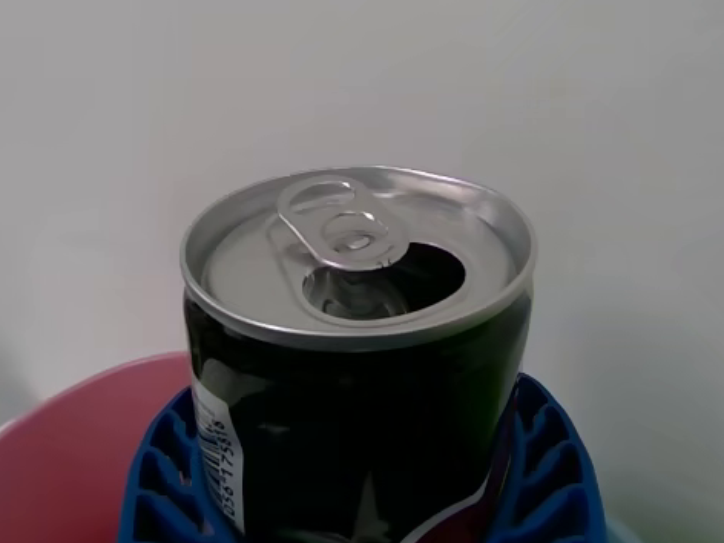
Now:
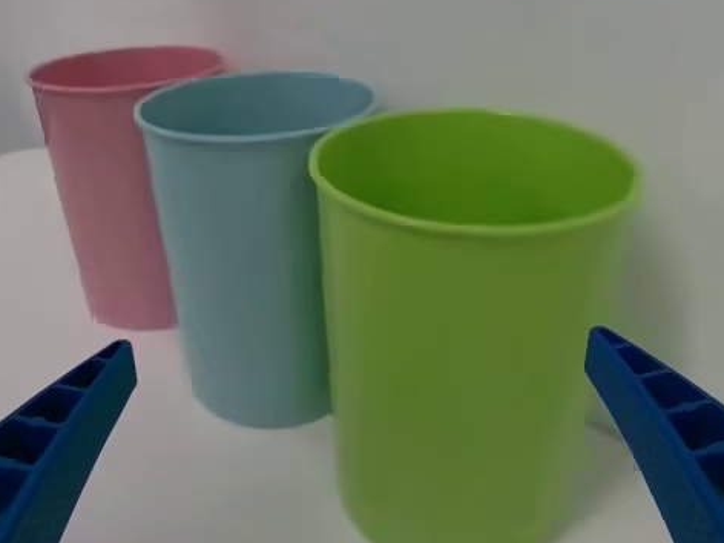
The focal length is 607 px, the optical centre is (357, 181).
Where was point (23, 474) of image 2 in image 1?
on the gripper
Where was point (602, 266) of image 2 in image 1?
out of view
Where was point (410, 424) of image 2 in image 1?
out of view
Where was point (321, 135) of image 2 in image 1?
out of view
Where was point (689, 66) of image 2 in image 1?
out of view
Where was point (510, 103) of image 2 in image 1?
out of view
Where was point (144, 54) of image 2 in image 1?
[126, 377]
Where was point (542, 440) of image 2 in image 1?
out of view
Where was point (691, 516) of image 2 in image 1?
on the gripper
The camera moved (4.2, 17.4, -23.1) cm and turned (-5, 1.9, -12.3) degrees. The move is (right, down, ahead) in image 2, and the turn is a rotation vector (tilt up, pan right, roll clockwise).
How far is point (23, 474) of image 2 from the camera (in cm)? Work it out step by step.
Same point in image 1: it moves with the camera, so can't triangulate
Estimated depth ≈ 9.6 cm
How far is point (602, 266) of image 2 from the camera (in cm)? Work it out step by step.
Same point in image 1: out of view, so can't triangulate
Estimated depth ≈ 26.1 cm
